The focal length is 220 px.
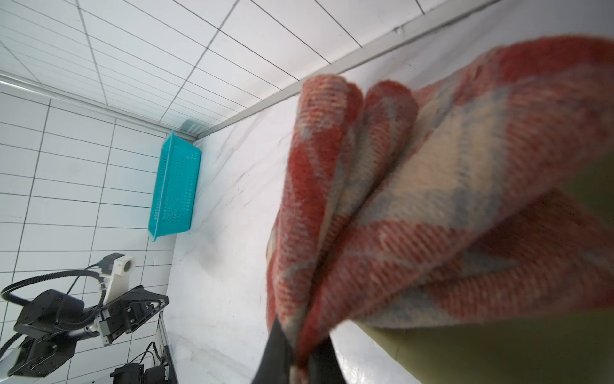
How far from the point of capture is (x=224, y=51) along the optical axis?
1.092 ft

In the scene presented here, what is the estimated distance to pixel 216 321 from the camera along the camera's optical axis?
1.561ft

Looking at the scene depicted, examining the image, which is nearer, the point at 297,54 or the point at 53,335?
the point at 297,54

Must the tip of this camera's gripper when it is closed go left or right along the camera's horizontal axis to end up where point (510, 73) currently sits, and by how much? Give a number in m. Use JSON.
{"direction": "right", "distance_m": 0.059}

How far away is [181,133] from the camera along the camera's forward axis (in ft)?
2.932

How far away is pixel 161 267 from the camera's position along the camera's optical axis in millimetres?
905

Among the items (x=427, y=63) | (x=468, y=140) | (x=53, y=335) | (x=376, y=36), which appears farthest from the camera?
(x=53, y=335)

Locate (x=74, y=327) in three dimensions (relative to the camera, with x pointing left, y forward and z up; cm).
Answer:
(42.4, 40.3, -24.4)

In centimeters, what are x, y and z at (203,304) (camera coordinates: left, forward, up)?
(24.1, 54.4, -27.3)

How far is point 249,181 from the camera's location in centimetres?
44.8

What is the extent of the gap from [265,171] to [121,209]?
742 mm

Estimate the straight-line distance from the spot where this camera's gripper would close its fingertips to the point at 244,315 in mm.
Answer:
350

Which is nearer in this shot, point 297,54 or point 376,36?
point 376,36

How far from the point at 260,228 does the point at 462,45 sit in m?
0.346

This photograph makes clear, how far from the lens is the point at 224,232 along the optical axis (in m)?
0.508

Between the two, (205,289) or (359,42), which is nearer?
(359,42)

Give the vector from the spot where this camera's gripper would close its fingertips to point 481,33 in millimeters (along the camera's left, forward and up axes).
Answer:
(-153, 83, 171)

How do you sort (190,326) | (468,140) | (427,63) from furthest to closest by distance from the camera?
(190,326) > (427,63) > (468,140)

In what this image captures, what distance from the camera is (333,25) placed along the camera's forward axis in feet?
0.819

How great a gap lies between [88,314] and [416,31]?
68.2 centimetres

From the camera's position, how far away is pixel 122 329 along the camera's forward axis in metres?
0.419

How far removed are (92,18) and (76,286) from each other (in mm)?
824

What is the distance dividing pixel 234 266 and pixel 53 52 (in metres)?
0.558

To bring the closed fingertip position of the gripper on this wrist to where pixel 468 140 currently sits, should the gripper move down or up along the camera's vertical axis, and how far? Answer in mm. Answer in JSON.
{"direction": "up", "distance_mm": 64}

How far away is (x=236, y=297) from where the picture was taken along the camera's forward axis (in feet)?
1.375

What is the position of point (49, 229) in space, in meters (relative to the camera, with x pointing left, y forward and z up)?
(0.816, 0.698, -0.123)

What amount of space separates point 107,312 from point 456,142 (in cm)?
59.1
